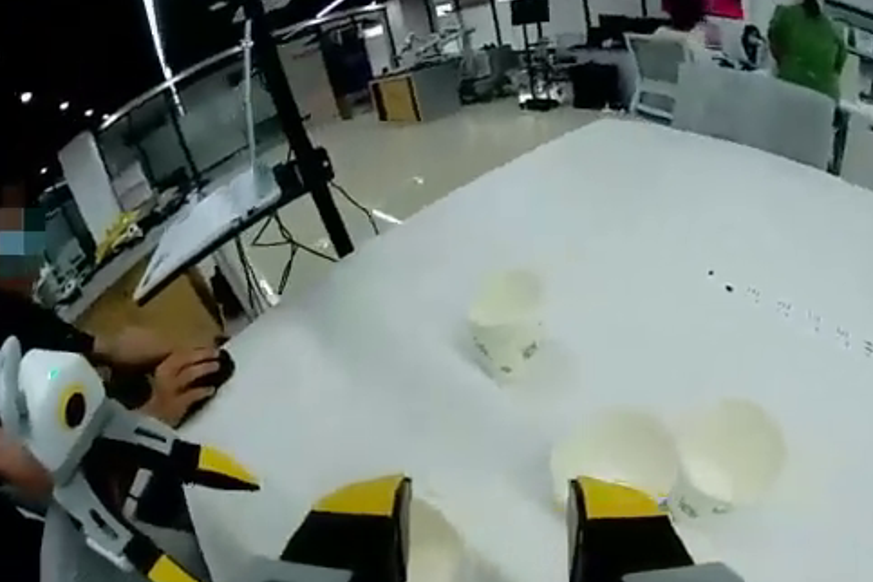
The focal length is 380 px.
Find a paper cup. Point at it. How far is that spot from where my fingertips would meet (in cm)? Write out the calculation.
Where the fingertips would meet: pixel (518, 447), depth ≈ 12.8 cm
Paper cup: pixel (506, 309), depth ≈ 30.6 cm
Forward = object depth − fingertip depth = 30.6 − 12.8 = 17.8 cm
Right of the fingertips ≈ 0.5 cm
Down from the fingertips ≈ -4.2 cm
Distance = √(forward² + right² + down²) = √(17.8² + 0.5² + (-4.2)²) = 18.3 cm
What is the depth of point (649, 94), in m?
1.76
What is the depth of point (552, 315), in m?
0.41
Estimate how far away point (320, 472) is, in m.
0.30
